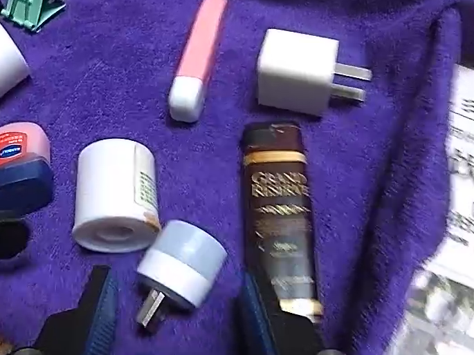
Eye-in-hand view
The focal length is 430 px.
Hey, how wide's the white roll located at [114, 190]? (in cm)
2.7 cm
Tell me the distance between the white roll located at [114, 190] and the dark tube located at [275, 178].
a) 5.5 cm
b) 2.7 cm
a)
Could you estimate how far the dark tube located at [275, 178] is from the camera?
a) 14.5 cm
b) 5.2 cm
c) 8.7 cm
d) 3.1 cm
a)
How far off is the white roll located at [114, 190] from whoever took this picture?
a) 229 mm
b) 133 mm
b)
